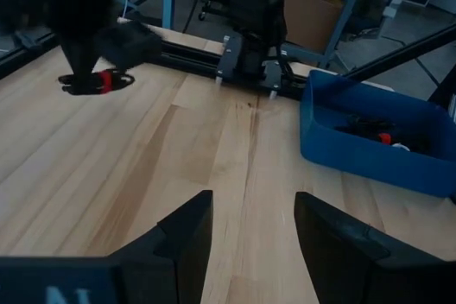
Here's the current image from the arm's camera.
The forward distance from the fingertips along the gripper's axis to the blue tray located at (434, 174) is 263 millimeters.
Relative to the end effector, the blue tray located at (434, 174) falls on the right.
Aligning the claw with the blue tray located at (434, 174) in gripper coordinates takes 274 millimeters to the right and 99 millimeters down.
